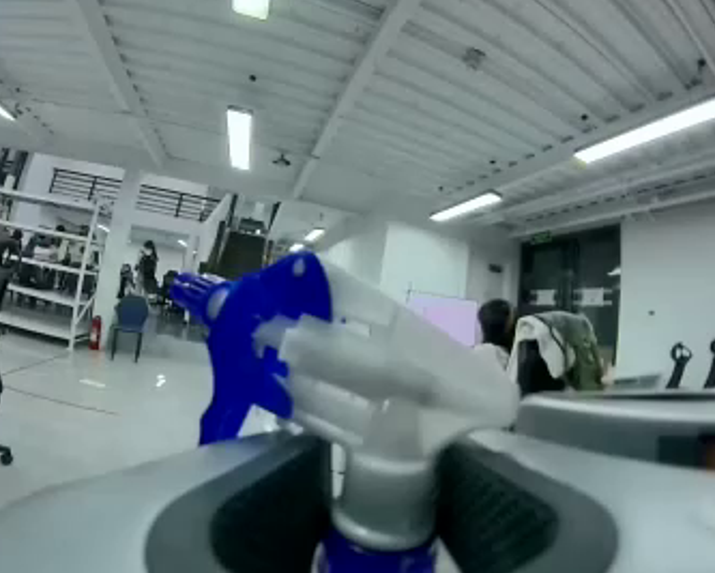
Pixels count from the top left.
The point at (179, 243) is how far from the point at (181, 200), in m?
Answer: Measured point to point, the point at (181, 200) and the point at (179, 243) are 0.6 metres apart.
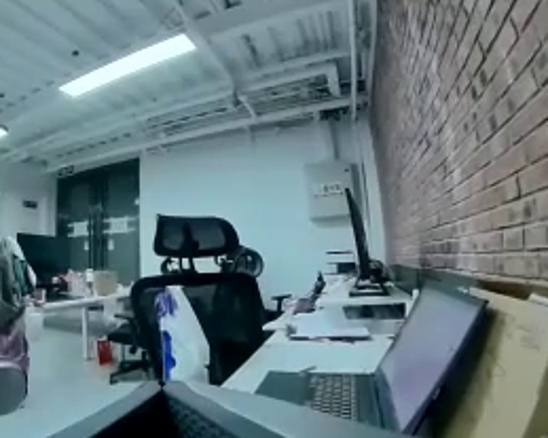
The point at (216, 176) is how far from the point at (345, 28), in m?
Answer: Measured point to point, the point at (345, 28) and the point at (216, 176) are 1.9 metres apart.
